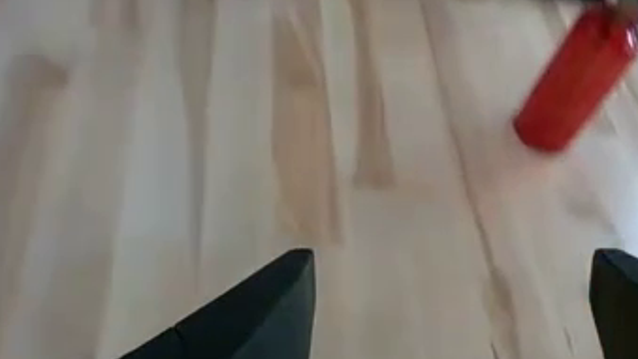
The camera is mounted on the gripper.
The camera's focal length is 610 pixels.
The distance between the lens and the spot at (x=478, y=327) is 38 centimetres.
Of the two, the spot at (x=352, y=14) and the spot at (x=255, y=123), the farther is the spot at (x=352, y=14).
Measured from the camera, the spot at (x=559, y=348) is 38 centimetres away.
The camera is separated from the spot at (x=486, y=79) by 53 centimetres.
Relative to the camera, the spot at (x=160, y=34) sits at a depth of 49 centimetres.
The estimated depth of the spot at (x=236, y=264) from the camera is 37 centimetres.
